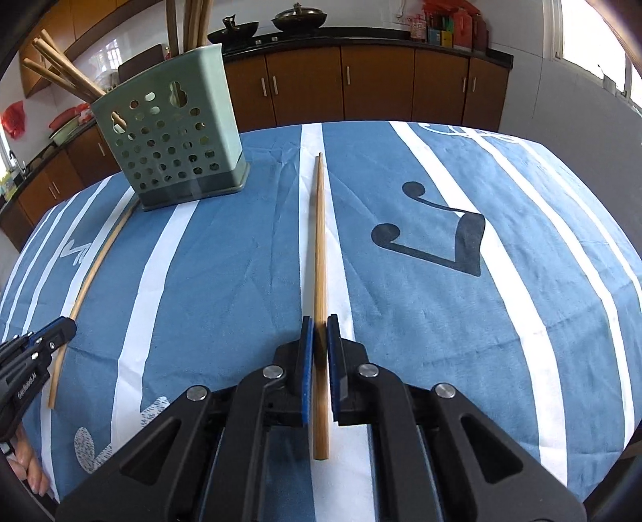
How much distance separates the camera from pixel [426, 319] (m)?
0.132 m
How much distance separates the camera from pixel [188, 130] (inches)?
6.7 in
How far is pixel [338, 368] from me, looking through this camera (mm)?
83 mm
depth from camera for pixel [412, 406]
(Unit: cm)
6.8 cm
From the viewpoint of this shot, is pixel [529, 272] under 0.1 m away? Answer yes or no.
no
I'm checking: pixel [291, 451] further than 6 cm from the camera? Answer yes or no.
yes
